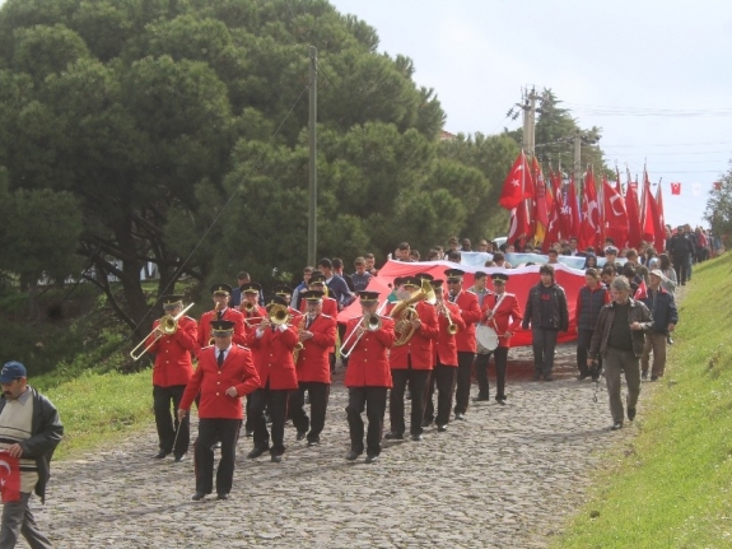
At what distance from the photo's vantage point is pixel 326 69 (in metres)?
36.3

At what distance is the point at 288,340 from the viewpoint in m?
15.7

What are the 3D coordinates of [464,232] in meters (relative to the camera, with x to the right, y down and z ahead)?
(2.88, -1.23, 39.92)

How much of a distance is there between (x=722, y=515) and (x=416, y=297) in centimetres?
742

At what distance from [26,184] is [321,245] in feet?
27.9

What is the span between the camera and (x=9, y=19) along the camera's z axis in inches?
1505

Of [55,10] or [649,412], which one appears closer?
[649,412]

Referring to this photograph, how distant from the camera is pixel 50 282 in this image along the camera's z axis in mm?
37226

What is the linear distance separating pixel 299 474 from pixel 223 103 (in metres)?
22.0

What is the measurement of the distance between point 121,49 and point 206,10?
9.58 feet

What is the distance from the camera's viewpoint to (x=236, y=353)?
13.7 m

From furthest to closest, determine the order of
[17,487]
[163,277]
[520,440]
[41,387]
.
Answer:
[163,277] > [41,387] > [520,440] > [17,487]

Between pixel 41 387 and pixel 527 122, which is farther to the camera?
pixel 527 122

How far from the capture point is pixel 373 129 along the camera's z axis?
34471mm

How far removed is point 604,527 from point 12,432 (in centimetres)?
480

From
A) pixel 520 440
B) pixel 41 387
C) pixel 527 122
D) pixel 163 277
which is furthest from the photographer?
pixel 527 122

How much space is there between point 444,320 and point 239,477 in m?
3.97

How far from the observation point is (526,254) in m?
28.8

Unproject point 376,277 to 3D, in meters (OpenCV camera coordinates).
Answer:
(0.18, 0.05, 24.44)

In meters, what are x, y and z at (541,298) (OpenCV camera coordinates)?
(2.87, 0.39, 22.14)

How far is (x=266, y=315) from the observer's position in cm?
1616

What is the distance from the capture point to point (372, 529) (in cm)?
1174

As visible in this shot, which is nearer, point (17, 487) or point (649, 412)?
point (17, 487)
